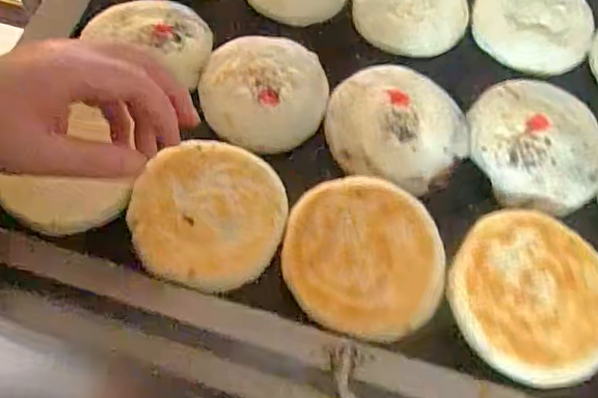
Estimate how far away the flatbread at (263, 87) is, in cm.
47.8
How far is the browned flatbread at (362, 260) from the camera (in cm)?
40.1
